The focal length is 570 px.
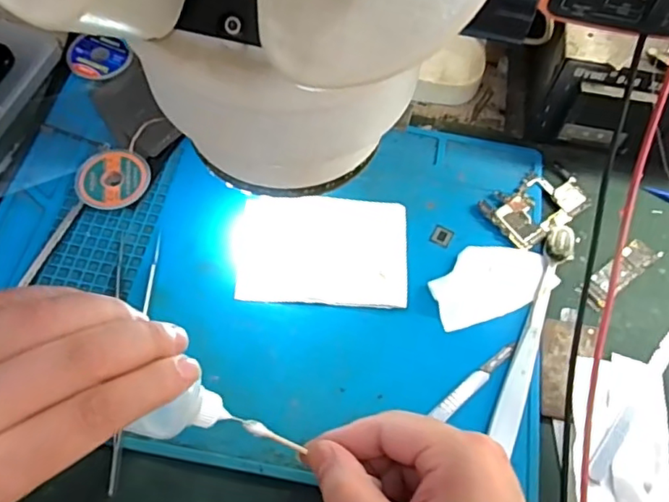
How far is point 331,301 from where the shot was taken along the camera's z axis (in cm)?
35.2

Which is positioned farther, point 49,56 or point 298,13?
point 49,56

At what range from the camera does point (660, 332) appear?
0.352 meters

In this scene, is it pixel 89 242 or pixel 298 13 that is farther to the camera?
pixel 89 242

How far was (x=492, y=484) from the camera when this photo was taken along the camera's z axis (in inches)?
8.96

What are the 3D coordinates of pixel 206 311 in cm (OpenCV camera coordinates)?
(-7.7, 3.6, 34.4)

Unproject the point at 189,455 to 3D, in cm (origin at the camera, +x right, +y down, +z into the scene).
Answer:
(-7.8, 11.0, 30.7)

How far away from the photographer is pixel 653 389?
0.334m

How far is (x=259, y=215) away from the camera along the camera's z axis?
371mm

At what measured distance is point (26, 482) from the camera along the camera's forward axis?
18.9 centimetres

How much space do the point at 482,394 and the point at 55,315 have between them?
229mm

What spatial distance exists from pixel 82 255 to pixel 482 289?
0.822 ft

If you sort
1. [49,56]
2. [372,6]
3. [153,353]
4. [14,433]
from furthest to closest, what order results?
[49,56] > [153,353] > [14,433] > [372,6]

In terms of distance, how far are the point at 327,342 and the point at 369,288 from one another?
1.65 inches

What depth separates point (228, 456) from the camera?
1.009 ft

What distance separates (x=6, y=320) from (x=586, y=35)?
34.7 cm

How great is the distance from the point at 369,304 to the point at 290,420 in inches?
3.33

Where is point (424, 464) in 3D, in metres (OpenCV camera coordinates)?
(0.039, 0.091, 0.241)

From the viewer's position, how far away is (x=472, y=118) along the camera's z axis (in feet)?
1.409

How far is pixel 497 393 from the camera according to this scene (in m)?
0.326

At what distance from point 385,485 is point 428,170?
217 millimetres

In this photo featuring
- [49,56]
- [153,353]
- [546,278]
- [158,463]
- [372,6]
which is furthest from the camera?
[49,56]

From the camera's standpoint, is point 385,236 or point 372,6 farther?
point 385,236
